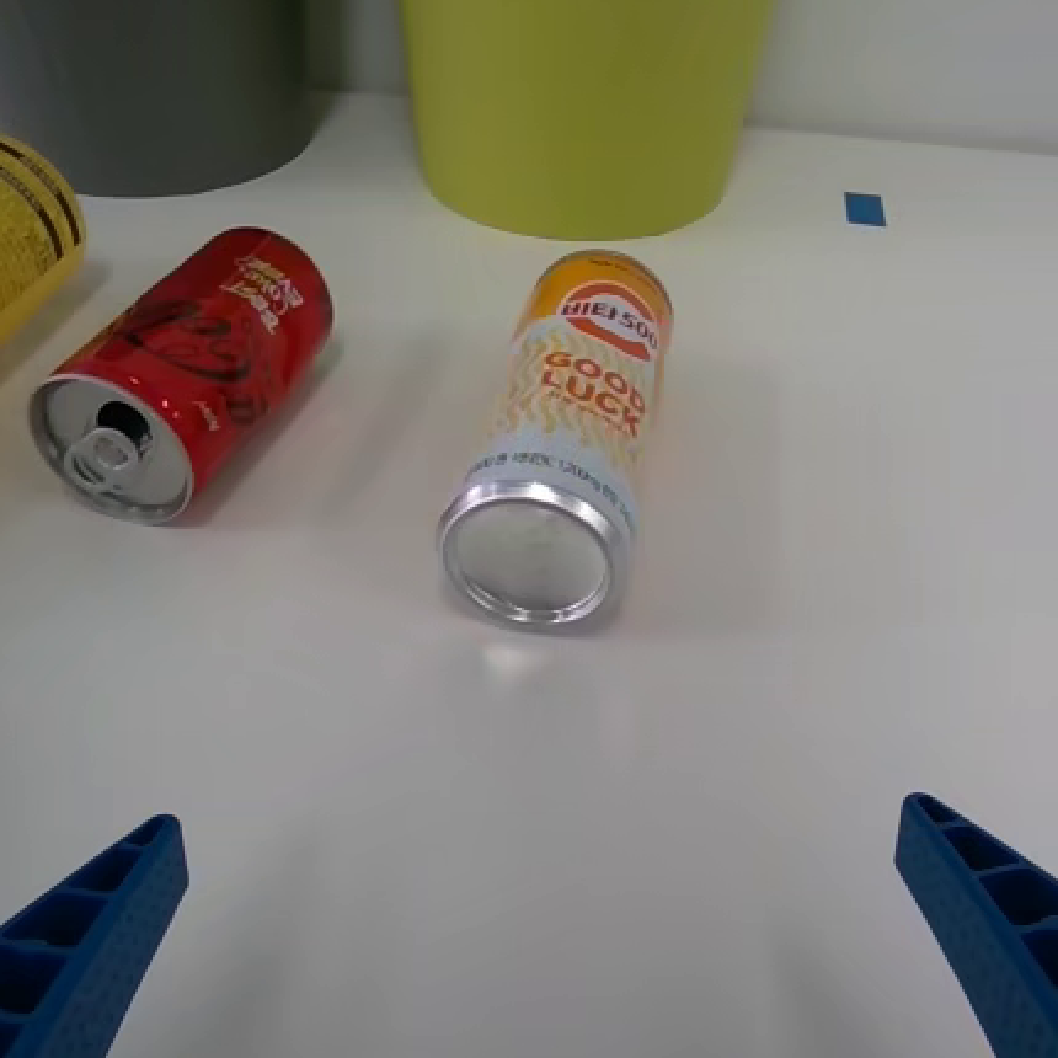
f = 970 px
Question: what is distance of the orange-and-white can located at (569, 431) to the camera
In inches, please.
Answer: 10.1 inches

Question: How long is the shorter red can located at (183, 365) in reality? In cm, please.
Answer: 11.1 centimetres

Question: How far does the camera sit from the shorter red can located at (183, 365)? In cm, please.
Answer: 28.0 centimetres

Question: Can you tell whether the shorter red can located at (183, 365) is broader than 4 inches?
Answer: no

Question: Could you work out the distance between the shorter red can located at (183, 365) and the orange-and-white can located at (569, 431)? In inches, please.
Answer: 4.6 inches

